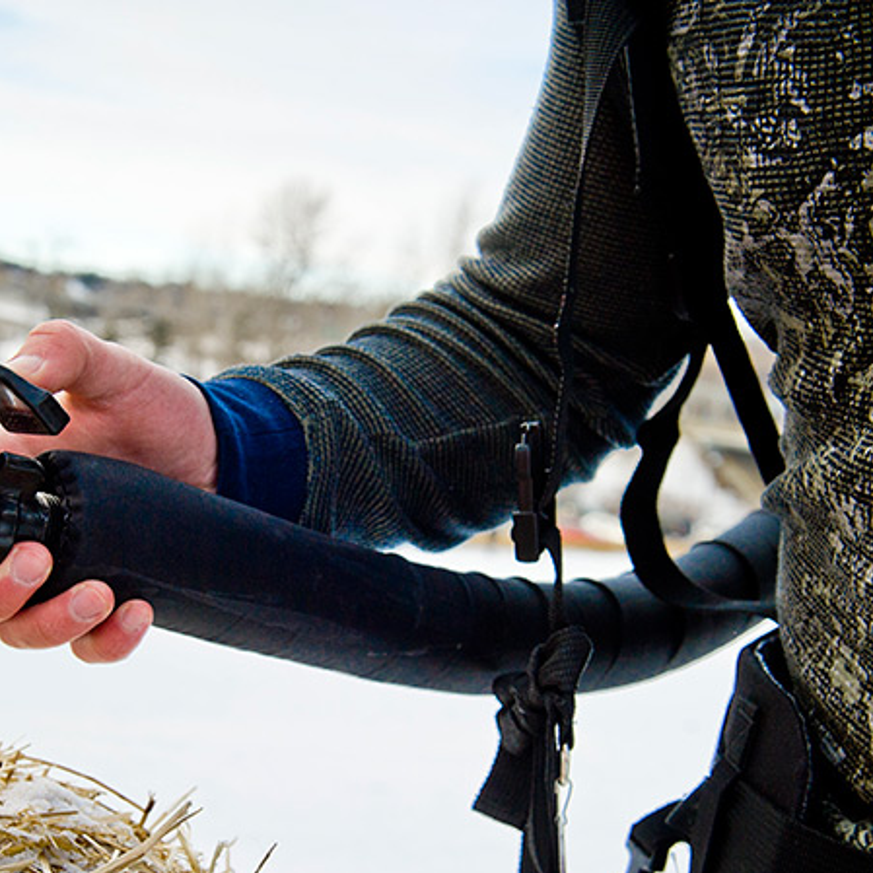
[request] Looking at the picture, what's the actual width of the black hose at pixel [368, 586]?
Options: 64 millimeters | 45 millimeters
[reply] 45 millimeters
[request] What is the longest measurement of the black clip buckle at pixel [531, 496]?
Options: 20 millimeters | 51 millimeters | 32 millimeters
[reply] 51 millimeters
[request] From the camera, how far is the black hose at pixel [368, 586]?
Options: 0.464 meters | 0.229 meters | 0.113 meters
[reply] 0.464 meters
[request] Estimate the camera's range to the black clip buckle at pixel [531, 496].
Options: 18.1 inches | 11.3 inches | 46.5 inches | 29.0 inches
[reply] 18.1 inches
